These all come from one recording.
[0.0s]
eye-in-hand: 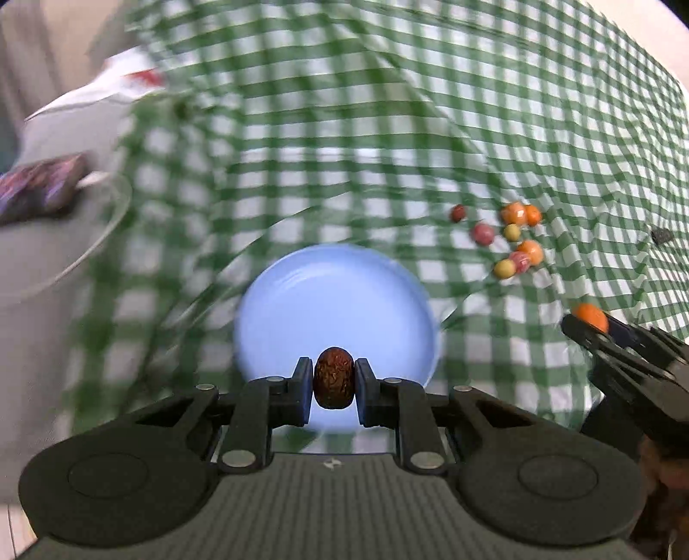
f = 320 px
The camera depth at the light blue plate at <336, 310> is 0.336 meters.
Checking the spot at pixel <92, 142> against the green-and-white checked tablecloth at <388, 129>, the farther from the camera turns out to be the green-and-white checked tablecloth at <388, 129>.
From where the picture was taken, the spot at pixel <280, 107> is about 0.480 meters away.
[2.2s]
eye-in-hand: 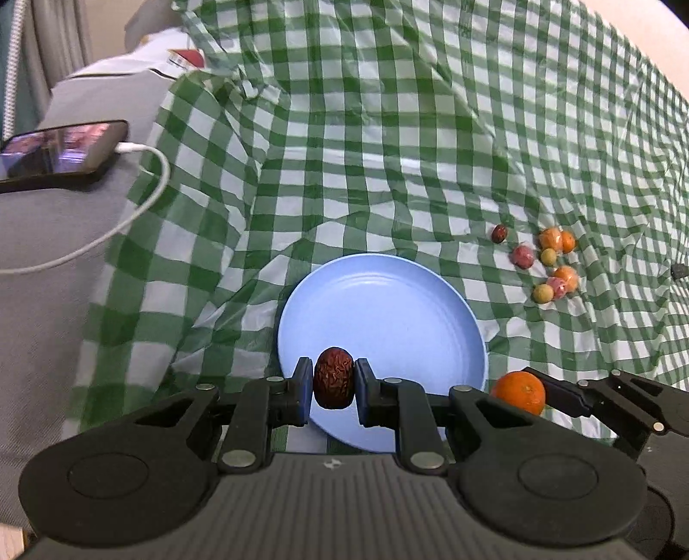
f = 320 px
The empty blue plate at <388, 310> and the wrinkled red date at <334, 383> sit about 0.198 meters from each other.
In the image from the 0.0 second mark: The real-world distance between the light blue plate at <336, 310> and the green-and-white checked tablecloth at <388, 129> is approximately 0.328 meters.
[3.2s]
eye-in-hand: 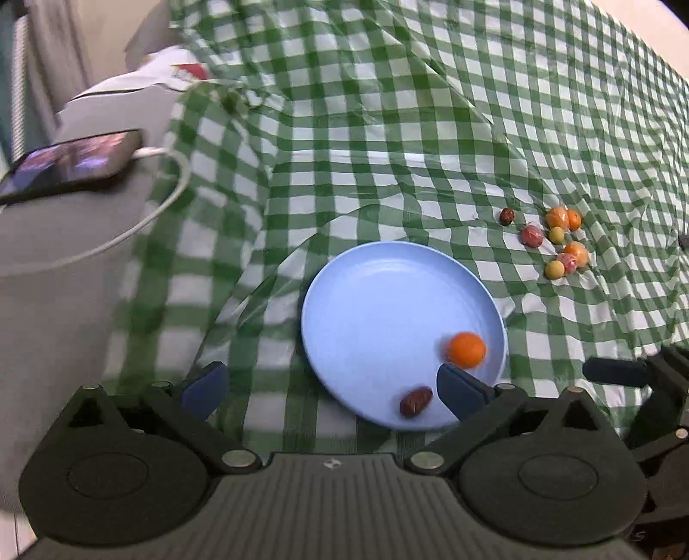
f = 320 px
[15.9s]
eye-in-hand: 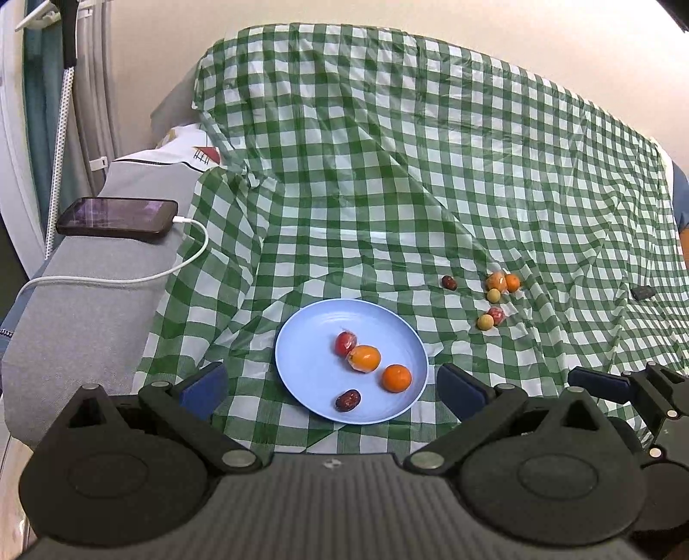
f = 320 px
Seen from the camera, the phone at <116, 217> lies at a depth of 0.313 meters.
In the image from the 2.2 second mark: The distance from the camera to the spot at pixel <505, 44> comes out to 0.406 meters.
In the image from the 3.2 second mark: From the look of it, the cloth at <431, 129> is 0.468 meters from the camera.
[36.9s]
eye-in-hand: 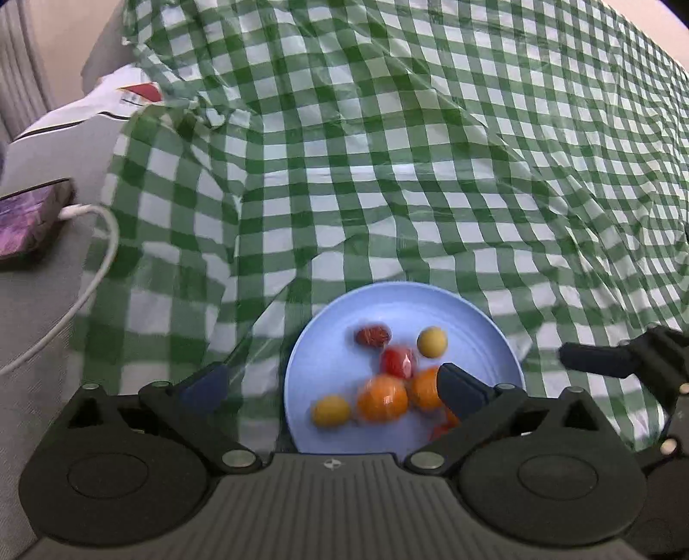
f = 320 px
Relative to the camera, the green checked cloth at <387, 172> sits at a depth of 0.429 meters.
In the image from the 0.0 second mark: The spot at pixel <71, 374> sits 0.171 meters from the camera.
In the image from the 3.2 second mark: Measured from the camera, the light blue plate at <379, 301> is 0.316 meters away.
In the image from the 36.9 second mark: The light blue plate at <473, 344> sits 0.267 meters from the camera.
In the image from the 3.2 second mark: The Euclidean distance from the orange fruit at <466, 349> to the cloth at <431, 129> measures 0.376 meters.
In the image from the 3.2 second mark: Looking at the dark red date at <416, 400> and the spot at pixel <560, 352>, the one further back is the spot at pixel <560, 352>.
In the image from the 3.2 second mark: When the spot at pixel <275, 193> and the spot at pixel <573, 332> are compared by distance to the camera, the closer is the spot at pixel <573, 332>.
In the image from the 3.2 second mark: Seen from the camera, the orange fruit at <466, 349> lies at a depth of 0.271 meters.
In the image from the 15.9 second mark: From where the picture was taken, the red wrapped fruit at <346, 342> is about 0.407 meters away.
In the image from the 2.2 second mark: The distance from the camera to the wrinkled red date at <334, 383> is 0.127 meters.
